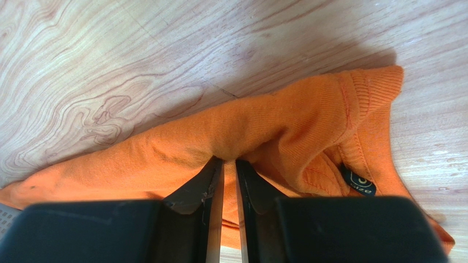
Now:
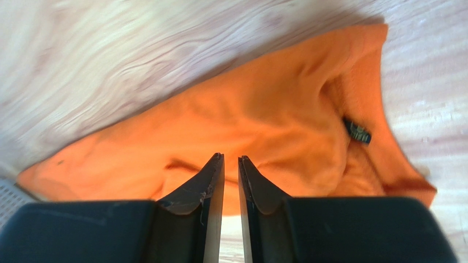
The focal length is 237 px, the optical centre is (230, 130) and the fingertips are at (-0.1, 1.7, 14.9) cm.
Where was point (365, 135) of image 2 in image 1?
[369, 188]
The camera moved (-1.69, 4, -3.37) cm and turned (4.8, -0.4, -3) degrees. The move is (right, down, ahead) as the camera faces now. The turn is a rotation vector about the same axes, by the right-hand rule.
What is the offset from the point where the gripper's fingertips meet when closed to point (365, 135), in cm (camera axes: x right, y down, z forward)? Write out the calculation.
Same point in image 1: (369, 188)
Lens distortion: small
With the camera's turn undone = (369, 188) rotated by (-4.8, 0.4, 3) degrees = (371, 217)
Shift in y = 217 − 135 = 82 px
Pixels from centre = 217 − 130 = 87 px
Depth = (focal length × move down − pixels from centre × move ahead) / shift = (237 × 4 − 87 × (-3.37)) / 82 = (948 − (-293.19)) / 82 = 1241.19 / 82 = 15.1 cm
Right of the camera = (x − centre x) × depth / focal length = (365 − 230) × 15.1 / 237 = 8.6 cm
Down from the camera = (y − centre y) × depth / focal length = (135 − 130) × 15.1 / 237 = 0.3 cm
Offset = (right, down, depth) − fingertips = (8.6, 0.3, 15.1) − (-0.1, 1.7, 14.9) = (8.7, -1.4, 0.2) cm
Would closing now pinch that exact spot? no
